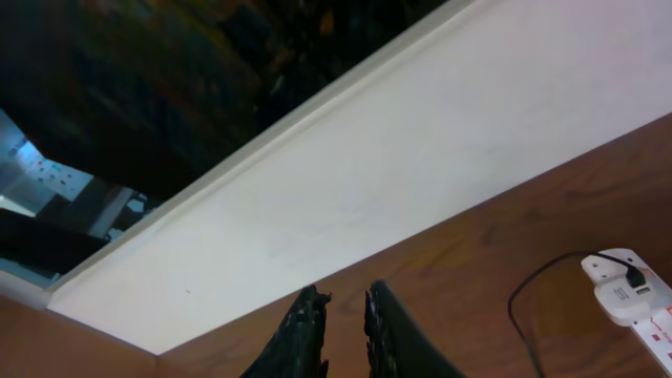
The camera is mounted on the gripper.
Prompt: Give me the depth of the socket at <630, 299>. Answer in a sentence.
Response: The image puts the socket at <630, 299> at a depth of 42.0 centimetres.

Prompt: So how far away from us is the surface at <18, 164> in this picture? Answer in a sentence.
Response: The estimated depth of the surface at <18, 164> from the camera is 76.7 centimetres.

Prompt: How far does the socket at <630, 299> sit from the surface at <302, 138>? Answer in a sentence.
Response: The segment joining the surface at <302, 138> and the socket at <630, 299> has a length of 51.5 centimetres.

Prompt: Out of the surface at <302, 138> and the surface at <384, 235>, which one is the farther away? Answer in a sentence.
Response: In this photo, of the surface at <302, 138> and the surface at <384, 235>, the more distant one is the surface at <384, 235>.

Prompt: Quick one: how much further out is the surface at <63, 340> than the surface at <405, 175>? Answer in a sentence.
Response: The distance from the camera to the surface at <63, 340> exceeds that to the surface at <405, 175> by 21.1 centimetres.

